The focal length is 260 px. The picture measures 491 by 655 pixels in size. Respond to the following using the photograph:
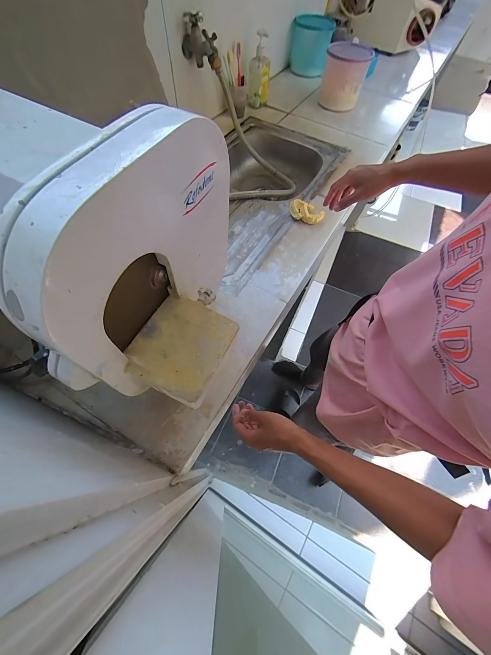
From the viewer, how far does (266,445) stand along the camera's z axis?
0.421 metres

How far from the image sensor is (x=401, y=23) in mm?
1263

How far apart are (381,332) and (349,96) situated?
3.586 feet

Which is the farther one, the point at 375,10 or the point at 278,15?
the point at 375,10

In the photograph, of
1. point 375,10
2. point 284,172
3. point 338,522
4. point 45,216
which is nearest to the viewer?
point 45,216

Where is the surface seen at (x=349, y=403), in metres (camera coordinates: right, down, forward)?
(0.190, 0.139, 0.468)

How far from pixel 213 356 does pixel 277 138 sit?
3.151 feet

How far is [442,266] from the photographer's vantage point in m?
0.274

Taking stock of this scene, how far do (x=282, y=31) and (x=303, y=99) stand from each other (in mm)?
315

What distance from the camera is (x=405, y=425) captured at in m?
0.343

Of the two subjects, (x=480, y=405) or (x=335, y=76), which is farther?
(x=335, y=76)

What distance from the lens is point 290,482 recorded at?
115.4 centimetres

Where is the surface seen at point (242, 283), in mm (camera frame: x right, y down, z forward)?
(-6, -104, 605)

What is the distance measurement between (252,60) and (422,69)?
1.195 metres

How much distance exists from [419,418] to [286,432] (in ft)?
0.589

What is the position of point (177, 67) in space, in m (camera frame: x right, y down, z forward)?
(-0.196, -0.756, 0.748)

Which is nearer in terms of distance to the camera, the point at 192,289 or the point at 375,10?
the point at 192,289

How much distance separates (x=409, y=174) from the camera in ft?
1.515

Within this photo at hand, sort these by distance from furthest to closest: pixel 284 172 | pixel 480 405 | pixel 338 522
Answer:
pixel 338 522
pixel 284 172
pixel 480 405

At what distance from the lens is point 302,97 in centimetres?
108.7

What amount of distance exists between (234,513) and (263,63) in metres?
1.608

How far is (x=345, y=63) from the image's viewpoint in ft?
3.011

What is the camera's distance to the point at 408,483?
0.344 m
